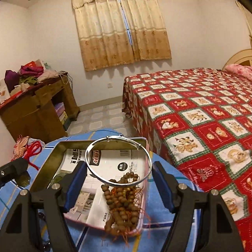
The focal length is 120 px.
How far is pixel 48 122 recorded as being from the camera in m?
1.016

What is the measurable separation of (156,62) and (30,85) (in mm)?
1959

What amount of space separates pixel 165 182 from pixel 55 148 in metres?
0.240

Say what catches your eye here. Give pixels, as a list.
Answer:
- silver bangle (118, 159)

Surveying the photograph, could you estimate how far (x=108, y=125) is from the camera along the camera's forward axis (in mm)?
1545

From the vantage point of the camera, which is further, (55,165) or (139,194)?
(55,165)

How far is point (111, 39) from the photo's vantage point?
150.9cm

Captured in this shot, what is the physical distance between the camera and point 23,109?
797 mm

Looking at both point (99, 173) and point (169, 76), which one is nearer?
point (99, 173)

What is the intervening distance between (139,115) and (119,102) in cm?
147.7

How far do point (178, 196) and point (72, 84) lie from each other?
85.75 inches

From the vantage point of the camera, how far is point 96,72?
1.830 m

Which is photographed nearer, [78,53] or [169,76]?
[169,76]

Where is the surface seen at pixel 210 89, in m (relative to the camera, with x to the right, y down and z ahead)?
(0.483, -0.214, 0.531)

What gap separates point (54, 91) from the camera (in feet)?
4.096

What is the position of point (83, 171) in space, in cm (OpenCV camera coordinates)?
(-3.8, 4.1, 9.7)

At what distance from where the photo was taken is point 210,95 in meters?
0.455

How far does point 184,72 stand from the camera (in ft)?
3.355
